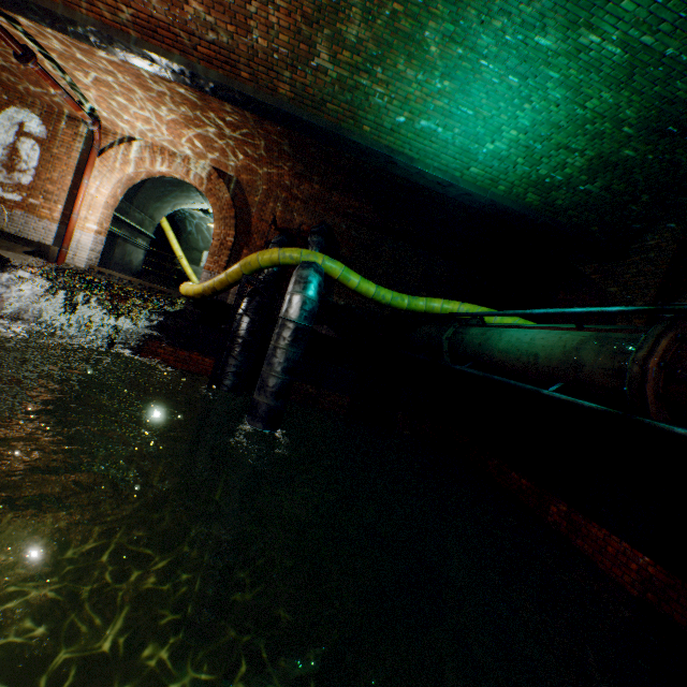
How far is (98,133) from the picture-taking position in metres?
9.60

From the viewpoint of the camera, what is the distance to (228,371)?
7.73 metres

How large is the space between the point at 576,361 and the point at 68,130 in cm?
1365

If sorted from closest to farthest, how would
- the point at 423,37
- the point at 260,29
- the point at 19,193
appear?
the point at 423,37 < the point at 260,29 < the point at 19,193

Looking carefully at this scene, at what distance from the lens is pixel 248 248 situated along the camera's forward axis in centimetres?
1082

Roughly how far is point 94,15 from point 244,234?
18.6 ft

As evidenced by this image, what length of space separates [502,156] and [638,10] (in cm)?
262

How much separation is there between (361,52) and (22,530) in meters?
10.7

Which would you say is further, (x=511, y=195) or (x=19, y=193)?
(x=19, y=193)

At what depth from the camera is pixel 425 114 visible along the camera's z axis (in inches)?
219

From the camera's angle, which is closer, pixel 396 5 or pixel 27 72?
pixel 396 5

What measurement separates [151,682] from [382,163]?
9804 mm

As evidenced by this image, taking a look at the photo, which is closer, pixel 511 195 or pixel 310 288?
pixel 310 288

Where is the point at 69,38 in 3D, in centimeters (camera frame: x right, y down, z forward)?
(-517, -575, 647)

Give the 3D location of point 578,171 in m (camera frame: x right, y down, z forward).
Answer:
(3.96, -2.91, 5.80)

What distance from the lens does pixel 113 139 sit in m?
10.0

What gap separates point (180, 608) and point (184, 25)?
33.2 ft

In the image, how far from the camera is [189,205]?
51.3 ft

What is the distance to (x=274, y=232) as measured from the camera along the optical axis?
1091cm

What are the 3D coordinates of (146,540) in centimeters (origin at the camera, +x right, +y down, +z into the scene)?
(-438, 438, 764)

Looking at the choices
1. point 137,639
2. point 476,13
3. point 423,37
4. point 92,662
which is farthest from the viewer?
point 137,639

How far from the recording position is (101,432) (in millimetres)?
8445

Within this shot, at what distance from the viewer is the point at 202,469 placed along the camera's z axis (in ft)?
25.8
